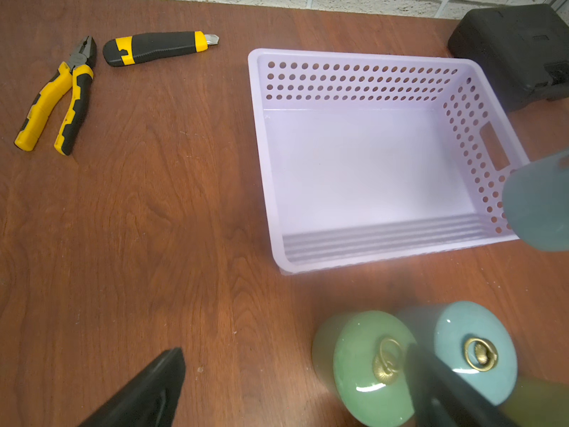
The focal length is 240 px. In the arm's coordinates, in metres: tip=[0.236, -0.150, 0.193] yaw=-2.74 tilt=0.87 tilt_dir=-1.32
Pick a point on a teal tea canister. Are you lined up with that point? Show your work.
Teal tea canister: pixel (558, 199)
Spot straight below the gripper: (267, 334)
Error right in the picture: about 0.191 m
Error up in the picture: about 0.085 m
Picture right, in the arm's axes = (cos(yaw), sin(yaw)) = (cos(-2.74), sin(-2.74)) = (-0.920, -0.391)
Picture up, in the arm's axes = (-sin(yaw), cos(yaw)) = (0.391, -0.920)
Move = error right * picture right + error up * picture up = 0.191 * (-0.920, -0.391) + 0.085 * (0.391, -0.920) = (-0.142, -0.153) m
Target = tip + move = (0.236, -0.150) + (-0.142, -0.153) = (0.094, -0.303) m
Distance to move = sqrt((-0.142)^2 + (-0.153)^2) = 0.209 m
Lined up (within 0.02 m)? 0.209 >= 0.02, so no
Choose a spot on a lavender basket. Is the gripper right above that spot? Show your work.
Lavender basket: pixel (367, 166)
Spot straight below the gripper: (267, 334)
Error right in the picture: about 0.139 m
Error up in the picture: about 0.213 m
Picture right, in the arm's axes = (cos(yaw), sin(yaw)) = (cos(-2.74), sin(-2.74)) = (-0.920, -0.391)
Picture up, in the arm's axes = (-sin(yaw), cos(yaw)) = (0.391, -0.920)
Move = error right * picture right + error up * picture up = 0.139 * (-0.920, -0.391) + 0.213 * (0.391, -0.920) = (-0.045, -0.250) m
Target = tip + move = (0.236, -0.150) + (-0.045, -0.250) = (0.191, -0.400) m
Distance to move = sqrt((-0.045)^2 + (-0.250)^2) = 0.254 m
Lined up (within 0.02 m)? 0.254 >= 0.02, so no
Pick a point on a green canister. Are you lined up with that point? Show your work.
Green canister: pixel (370, 365)
Spot straight below the gripper: (267, 334)
Error right in the picture: about 0.074 m
Error up in the picture: about -0.018 m
Picture right, in the arm's axes = (cos(yaw), sin(yaw)) = (cos(-2.74), sin(-2.74)) = (-0.920, -0.391)
Picture up, in the arm's axes = (-sin(yaw), cos(yaw)) = (0.391, -0.920)
Move = error right * picture right + error up * picture up = 0.074 * (-0.920, -0.391) + (-0.018) * (0.391, -0.920) = (-0.075, -0.012) m
Target = tip + move = (0.236, -0.150) + (-0.075, -0.012) = (0.161, -0.162) m
Distance to move = sqrt((-0.075)^2 + (-0.012)^2) = 0.076 m
Lined up (within 0.02 m)? 0.076 >= 0.02, so no
